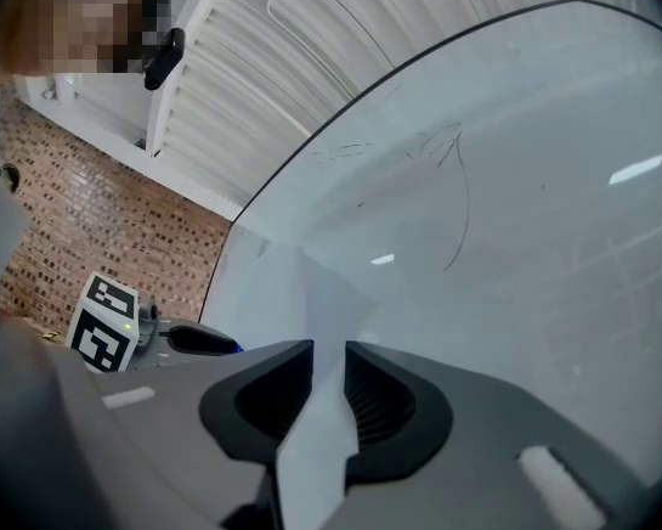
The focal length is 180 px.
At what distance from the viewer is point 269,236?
0.286 m

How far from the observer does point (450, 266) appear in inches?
3.39

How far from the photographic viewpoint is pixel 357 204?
0.510 feet

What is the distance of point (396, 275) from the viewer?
108mm

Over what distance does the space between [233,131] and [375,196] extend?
1740 millimetres

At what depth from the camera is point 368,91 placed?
22.9cm

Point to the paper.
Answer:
(316, 432)

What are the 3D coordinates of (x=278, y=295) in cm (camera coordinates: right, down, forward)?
(-5.8, 3.5, 20.1)

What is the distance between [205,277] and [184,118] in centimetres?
146.4

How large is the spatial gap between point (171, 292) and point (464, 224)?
1.857 metres

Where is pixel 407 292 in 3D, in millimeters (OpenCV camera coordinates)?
(43, 16, 100)

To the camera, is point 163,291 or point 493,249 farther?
point 163,291

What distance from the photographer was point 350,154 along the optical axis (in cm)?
19.6

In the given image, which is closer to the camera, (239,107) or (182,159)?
(239,107)

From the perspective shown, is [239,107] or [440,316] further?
[239,107]

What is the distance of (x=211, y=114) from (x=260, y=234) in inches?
63.77

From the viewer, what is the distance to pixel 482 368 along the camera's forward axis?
0.198 feet

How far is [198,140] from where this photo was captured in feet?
4.129
